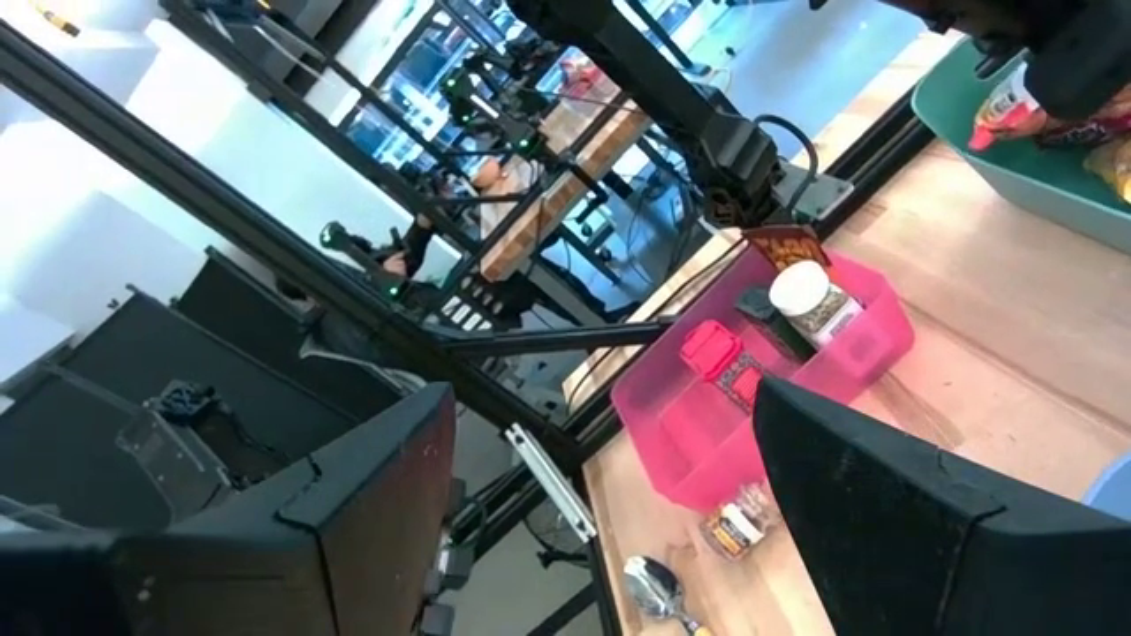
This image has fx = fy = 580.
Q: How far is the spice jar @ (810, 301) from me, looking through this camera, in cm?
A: Roughly 43.4cm.
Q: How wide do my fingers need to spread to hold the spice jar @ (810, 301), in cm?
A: Roughly 4.3cm.
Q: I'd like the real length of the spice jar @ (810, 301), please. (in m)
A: Roughly 0.063m.
